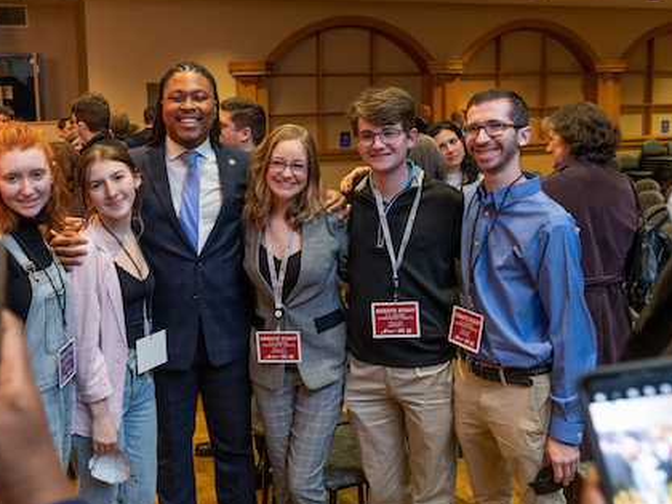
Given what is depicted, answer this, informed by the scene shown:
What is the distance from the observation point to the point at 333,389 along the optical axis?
2315mm

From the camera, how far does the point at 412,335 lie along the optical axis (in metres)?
2.22

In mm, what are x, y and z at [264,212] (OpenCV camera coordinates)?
(-247, -138, 2286)

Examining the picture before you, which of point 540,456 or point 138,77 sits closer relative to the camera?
point 540,456

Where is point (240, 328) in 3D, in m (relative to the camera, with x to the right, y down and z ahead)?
(-0.34, 0.27, 2.38)

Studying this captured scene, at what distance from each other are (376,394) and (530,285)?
0.62 meters

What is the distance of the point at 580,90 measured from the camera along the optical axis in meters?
11.3

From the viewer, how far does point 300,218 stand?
2255 mm

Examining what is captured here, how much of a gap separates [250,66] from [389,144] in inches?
271

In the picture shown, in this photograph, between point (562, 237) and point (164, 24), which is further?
point (164, 24)

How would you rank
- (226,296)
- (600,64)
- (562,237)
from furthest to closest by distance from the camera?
(600,64) → (226,296) → (562,237)

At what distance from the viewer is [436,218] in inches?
88.2

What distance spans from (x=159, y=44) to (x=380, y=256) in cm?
700

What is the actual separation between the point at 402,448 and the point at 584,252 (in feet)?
3.97

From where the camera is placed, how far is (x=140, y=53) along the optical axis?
321 inches

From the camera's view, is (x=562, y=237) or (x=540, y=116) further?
(x=540, y=116)

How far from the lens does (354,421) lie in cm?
233

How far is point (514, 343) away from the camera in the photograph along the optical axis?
2016 mm

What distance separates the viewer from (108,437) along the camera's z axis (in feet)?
6.72

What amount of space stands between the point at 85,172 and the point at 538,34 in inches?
398

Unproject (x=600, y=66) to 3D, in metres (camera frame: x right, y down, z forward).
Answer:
(4.07, -2.90, 10.89)

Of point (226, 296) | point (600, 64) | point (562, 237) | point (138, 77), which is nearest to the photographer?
point (562, 237)

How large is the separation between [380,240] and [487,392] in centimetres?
56
